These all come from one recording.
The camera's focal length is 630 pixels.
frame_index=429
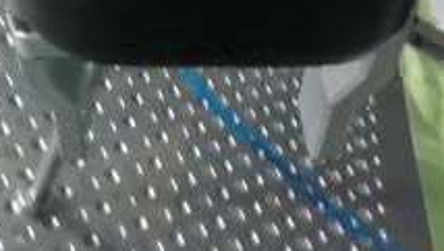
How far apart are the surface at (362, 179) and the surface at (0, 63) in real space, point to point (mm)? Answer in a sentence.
Going straight from the surface at (362, 179) to the surface at (0, 63) covers 229 millimeters.

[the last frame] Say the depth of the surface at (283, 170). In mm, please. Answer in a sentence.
The camera is separated from the surface at (283, 170) by 378 millimeters.

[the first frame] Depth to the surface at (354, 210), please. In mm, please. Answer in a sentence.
Relative to the camera, the surface at (354, 210) sits at a depth of 384 millimeters.

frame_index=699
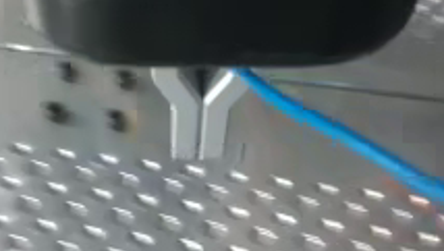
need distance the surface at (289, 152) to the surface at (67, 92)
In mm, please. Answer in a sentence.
From the surface at (289, 152) to the surface at (67, 92) it is 114 millimeters.

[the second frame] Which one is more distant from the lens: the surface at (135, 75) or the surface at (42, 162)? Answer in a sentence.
For the surface at (135, 75) versus the surface at (42, 162), the deeper object is the surface at (135, 75).

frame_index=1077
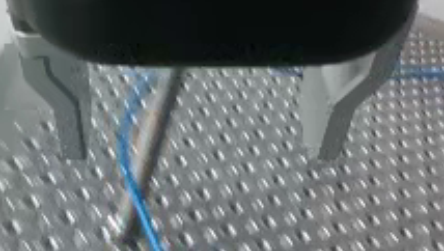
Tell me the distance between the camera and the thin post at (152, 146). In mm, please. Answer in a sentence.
The scene depth at the thin post at (152, 146) is 288 millimeters.

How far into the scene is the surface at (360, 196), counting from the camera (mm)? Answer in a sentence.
The surface at (360, 196) sits 413 millimeters from the camera.

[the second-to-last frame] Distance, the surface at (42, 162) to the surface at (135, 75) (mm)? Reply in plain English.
Straight-line distance, the surface at (42, 162) to the surface at (135, 75): 74 millimeters.

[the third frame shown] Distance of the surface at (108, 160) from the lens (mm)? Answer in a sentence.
Along the camera's viewing axis, the surface at (108, 160) is 361 millimeters out.

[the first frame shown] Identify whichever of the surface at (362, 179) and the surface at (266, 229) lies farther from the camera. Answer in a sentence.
Between the surface at (362, 179) and the surface at (266, 229), the one lying at greater depth is the surface at (362, 179).

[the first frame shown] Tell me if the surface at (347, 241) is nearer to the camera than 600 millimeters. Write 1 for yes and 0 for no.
1

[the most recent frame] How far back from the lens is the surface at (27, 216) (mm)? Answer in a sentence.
The surface at (27, 216) sits 308 millimeters from the camera.

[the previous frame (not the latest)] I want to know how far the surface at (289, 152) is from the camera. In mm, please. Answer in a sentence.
By my estimate, the surface at (289, 152) is 306 millimeters from the camera.

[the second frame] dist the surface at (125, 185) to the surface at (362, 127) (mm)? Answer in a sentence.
The real-world distance between the surface at (125, 185) and the surface at (362, 127) is approximately 123 millimeters.

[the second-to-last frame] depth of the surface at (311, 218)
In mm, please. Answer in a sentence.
The estimated depth of the surface at (311, 218) from the camera is 280 millimeters.

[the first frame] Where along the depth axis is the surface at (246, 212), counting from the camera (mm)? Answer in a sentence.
The distance between the lens and the surface at (246, 212) is 343 millimeters.

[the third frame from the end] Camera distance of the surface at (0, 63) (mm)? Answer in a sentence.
The depth of the surface at (0, 63) is 329 millimeters.

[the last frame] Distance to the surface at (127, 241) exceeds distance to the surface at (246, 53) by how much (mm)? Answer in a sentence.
The additional distance from the camera to the surface at (127, 241), beyond the surface at (246, 53), is 227 millimeters.

